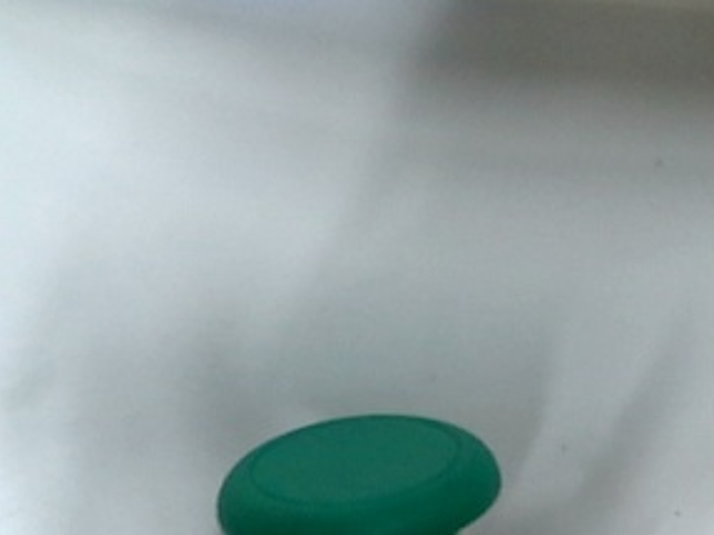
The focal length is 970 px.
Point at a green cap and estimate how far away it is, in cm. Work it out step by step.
Pixel: (352, 501)
Opposite edges: (220, 502), (491, 502)
Apparent size = 491 − 220 = 271 px
Physical size ≈ 3.8 cm
Depth = focal length × physical size / apparent size = 970 × 3.8 / 271 = 13.6 cm
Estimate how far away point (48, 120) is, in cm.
16.9
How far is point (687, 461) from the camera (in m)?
0.205
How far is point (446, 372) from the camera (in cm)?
19.3
